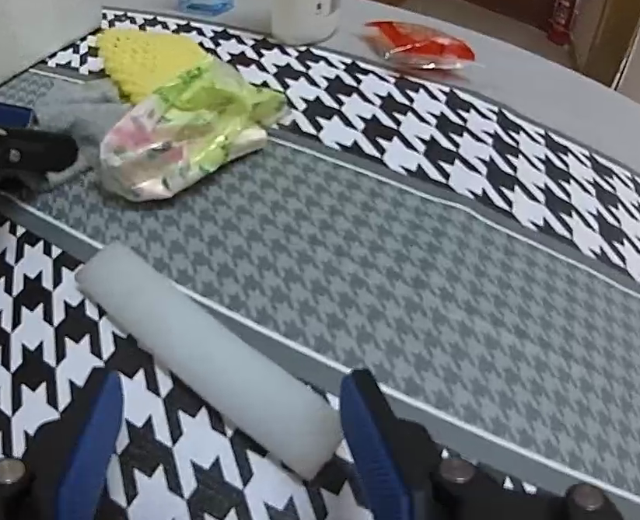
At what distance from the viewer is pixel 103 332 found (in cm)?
15.0

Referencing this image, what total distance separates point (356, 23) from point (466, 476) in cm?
38.6

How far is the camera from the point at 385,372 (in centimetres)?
15.6

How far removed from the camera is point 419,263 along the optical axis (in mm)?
192

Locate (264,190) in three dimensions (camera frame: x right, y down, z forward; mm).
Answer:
(-25, -31, 210)

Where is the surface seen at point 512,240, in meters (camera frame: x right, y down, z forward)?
(0.091, -0.009, 0.211)

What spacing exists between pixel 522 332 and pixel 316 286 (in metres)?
0.084

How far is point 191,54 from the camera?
26.7cm

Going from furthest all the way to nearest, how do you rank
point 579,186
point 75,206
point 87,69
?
1. point 87,69
2. point 579,186
3. point 75,206

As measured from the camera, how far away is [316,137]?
0.803ft

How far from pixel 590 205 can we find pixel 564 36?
3486mm

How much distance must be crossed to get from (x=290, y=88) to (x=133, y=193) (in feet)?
0.444

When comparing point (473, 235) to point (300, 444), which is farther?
point (473, 235)

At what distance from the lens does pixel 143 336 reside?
0.145 meters

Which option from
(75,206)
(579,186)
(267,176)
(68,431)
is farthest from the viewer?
(579,186)

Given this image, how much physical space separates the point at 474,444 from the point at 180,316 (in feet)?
0.343

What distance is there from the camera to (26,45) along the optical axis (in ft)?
0.867

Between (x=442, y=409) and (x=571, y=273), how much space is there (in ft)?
0.338

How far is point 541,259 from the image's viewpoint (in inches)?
8.07

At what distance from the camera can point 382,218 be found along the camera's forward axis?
0.208m

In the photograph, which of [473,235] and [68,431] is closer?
[68,431]

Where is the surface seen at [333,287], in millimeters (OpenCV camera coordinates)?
(5, 10, 177)

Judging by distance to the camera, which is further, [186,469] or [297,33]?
[297,33]
